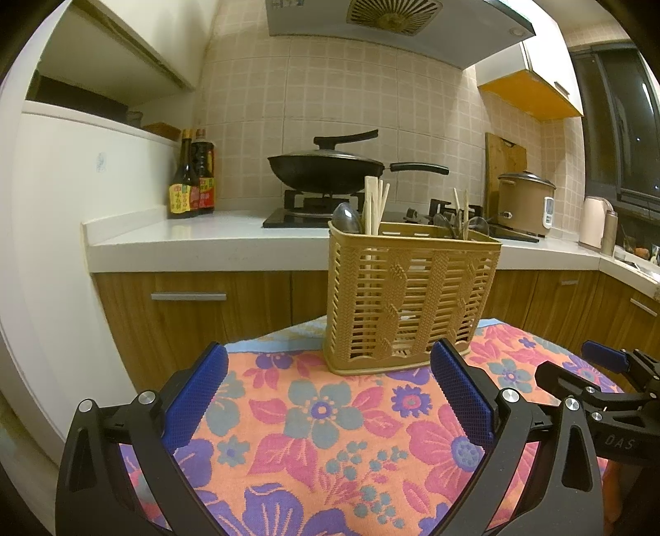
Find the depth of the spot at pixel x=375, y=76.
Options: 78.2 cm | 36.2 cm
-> 78.2 cm
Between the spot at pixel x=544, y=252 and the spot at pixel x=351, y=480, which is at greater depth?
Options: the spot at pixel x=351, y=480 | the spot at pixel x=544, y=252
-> the spot at pixel x=544, y=252
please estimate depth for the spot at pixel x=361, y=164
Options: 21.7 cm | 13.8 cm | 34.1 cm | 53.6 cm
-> 53.6 cm
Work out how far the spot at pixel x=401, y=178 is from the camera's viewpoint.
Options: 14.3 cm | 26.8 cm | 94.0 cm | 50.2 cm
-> 94.0 cm
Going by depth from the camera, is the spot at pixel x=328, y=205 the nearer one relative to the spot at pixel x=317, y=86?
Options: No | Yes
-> Yes
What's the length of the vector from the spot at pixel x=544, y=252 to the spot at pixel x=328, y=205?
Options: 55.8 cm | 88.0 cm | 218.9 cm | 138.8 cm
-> 55.8 cm
